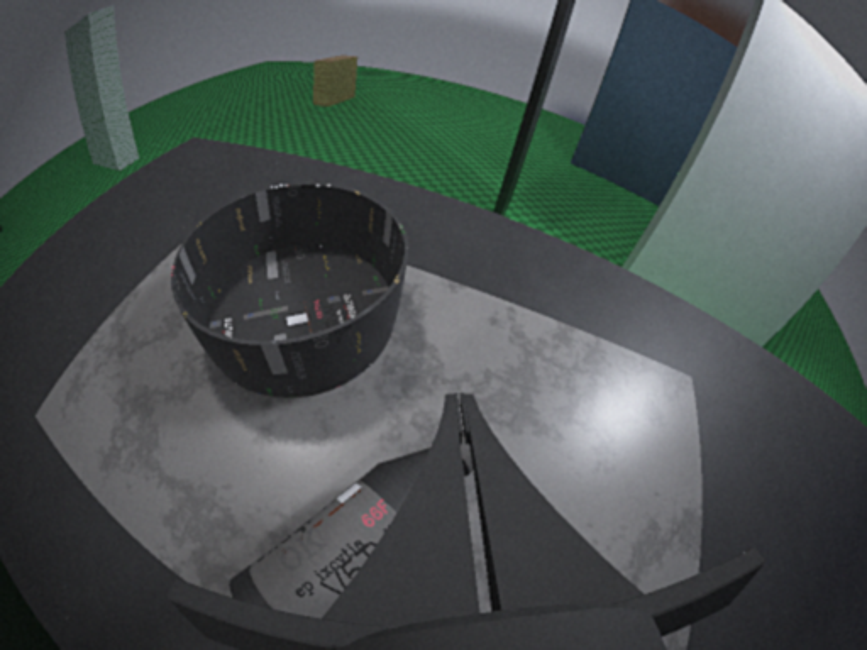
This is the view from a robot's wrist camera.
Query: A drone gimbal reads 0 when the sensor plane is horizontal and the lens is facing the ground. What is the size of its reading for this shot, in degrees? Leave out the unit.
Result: 40
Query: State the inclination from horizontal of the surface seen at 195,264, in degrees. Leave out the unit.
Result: 88
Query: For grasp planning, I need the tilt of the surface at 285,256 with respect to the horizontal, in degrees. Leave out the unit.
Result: 2
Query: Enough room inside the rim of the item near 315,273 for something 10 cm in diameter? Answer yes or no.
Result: yes
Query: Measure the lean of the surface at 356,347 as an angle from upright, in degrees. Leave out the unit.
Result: 2
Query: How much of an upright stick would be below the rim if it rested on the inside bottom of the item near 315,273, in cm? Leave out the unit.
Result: 7
